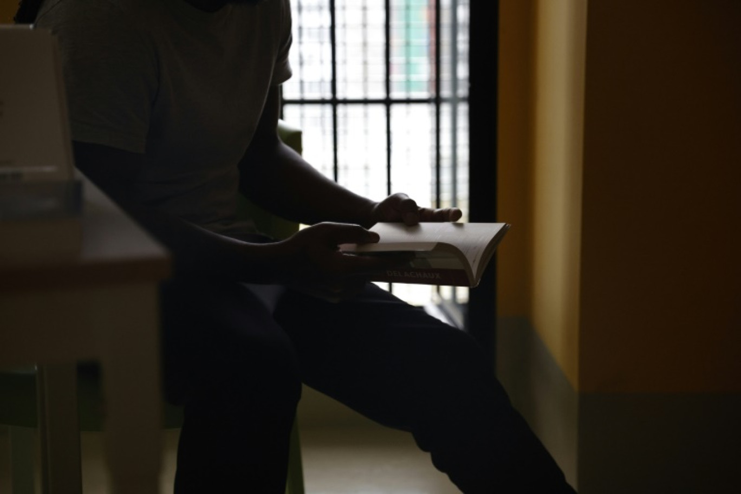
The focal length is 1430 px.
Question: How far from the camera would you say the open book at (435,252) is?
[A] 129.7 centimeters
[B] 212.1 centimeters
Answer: B

